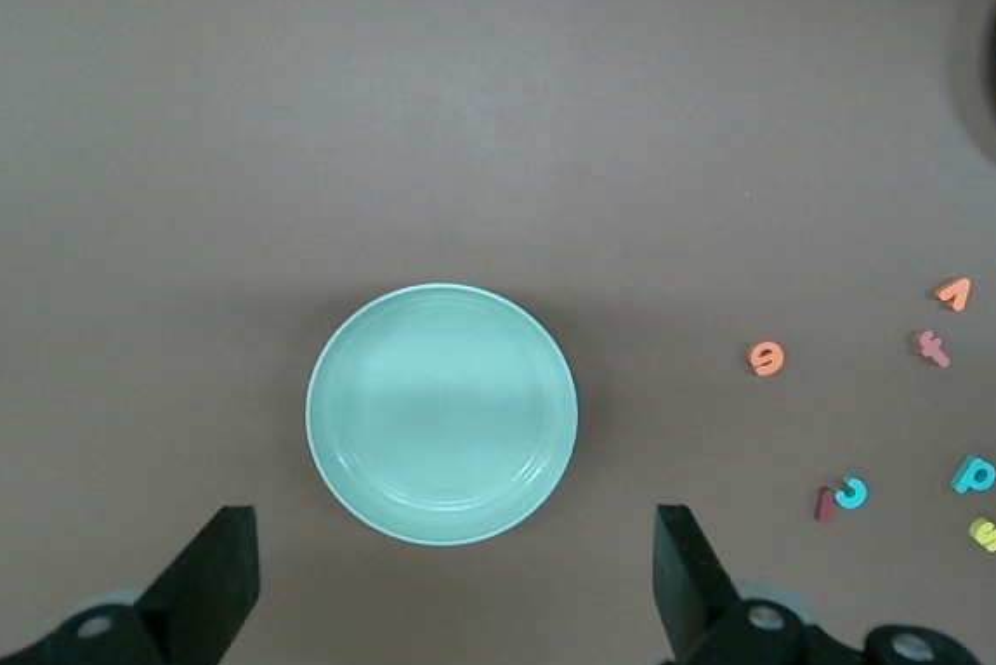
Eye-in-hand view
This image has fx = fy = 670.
How far apart are the fingertips and the green plate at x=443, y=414 (mm)? 355
